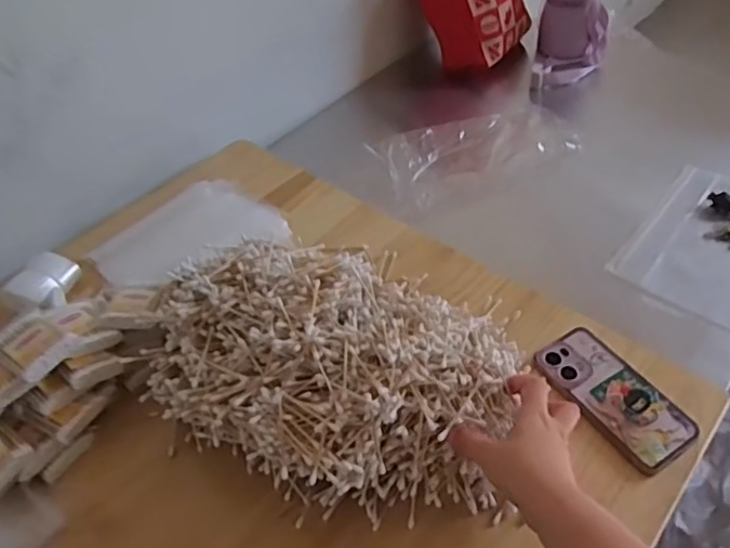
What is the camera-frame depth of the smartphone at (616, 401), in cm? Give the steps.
Edge pixels: (555, 340), (679, 455)
Physical span parallel to the image plane ≈ 16.9 cm
Span in the image = √((679 − 555)² + (455 − 340)²) = 169 px
Focal length ≈ 640 px
Distance from the camera = focal length × physical span / span in the image = 640 × 16.9 / 169 = 64.0 cm
